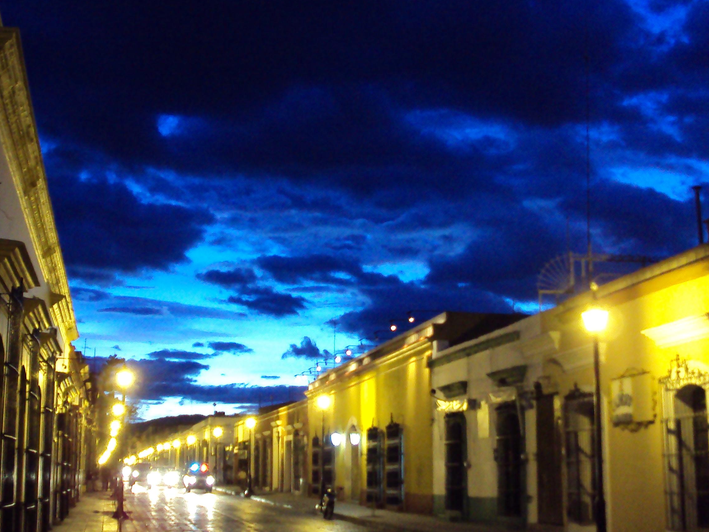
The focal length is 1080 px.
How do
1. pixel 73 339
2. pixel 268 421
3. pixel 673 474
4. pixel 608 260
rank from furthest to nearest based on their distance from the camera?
pixel 268 421 > pixel 73 339 > pixel 608 260 > pixel 673 474

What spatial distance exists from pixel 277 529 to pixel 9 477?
1525 cm

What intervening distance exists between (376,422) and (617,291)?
19708mm

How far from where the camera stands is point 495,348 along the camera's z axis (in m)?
29.0

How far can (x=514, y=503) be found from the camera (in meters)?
27.7

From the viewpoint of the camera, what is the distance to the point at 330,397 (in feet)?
163

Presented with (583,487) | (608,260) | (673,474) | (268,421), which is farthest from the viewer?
(268,421)

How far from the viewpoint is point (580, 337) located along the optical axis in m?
24.0

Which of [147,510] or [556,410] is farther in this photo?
[147,510]

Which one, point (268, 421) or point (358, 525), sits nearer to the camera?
point (358, 525)

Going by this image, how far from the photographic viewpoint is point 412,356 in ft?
120

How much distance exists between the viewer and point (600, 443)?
19339 mm

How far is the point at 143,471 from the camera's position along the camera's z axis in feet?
260

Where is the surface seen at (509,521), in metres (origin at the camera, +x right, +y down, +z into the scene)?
(3.91, 6.43, 27.38)

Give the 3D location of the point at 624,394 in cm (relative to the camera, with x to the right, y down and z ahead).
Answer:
(541, 257, 2186)

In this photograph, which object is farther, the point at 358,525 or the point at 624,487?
the point at 358,525

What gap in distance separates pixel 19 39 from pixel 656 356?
1356 cm

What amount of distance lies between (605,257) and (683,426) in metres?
9.95

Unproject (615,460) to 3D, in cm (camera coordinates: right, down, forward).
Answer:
(534, 399, 2229)

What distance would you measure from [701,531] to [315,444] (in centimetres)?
3553

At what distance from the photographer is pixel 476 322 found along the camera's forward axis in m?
33.8

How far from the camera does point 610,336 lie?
74.8 ft

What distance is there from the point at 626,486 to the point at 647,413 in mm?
1807
